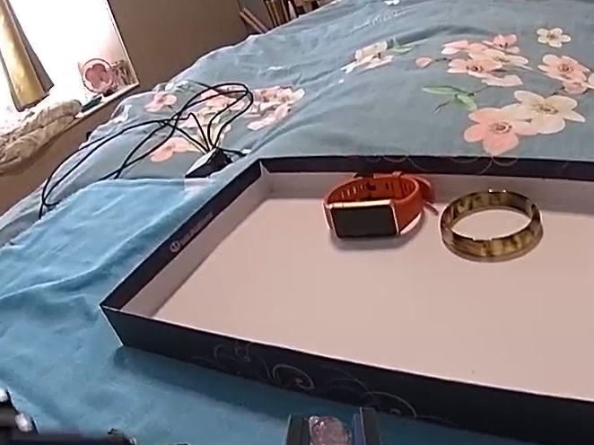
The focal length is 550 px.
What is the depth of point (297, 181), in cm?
42.2
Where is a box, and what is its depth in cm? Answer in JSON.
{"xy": [539, 348], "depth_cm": 24.4}
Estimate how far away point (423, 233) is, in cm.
33.9
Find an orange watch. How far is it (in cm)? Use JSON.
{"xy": [365, 206], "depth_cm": 33.6}
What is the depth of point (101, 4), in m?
2.169
